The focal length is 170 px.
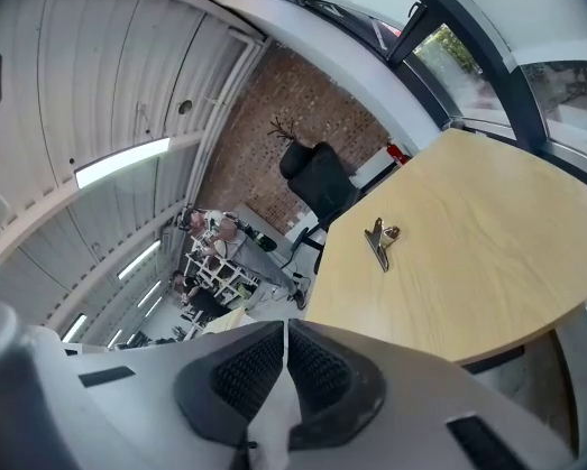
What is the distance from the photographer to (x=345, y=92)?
76.06 inches

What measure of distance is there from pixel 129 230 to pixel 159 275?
9.770 feet

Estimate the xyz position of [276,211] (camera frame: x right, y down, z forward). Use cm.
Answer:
(-34.2, -48.2, 343.4)

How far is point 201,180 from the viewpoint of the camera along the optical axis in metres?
3.318

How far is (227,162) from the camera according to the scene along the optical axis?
303.6 cm

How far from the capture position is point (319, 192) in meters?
1.297

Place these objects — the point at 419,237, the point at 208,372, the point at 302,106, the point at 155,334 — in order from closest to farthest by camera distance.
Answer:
the point at 208,372
the point at 419,237
the point at 302,106
the point at 155,334

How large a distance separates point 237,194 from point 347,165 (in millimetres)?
2245

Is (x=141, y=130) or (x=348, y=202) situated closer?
(x=348, y=202)

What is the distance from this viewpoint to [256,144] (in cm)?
271.4

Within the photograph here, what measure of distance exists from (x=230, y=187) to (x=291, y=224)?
1.503m

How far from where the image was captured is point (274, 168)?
290.9cm

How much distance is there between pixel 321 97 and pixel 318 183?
1798mm

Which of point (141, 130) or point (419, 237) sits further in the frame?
point (141, 130)

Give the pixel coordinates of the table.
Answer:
(487,263)

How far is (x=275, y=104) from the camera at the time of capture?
225.9 centimetres

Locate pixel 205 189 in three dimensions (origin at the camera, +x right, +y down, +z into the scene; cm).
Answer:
(-199.7, -106.3, 355.5)

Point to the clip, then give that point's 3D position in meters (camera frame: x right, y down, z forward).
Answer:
(381,239), at (0.202, 0.010, 0.371)

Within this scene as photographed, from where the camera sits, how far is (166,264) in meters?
4.943
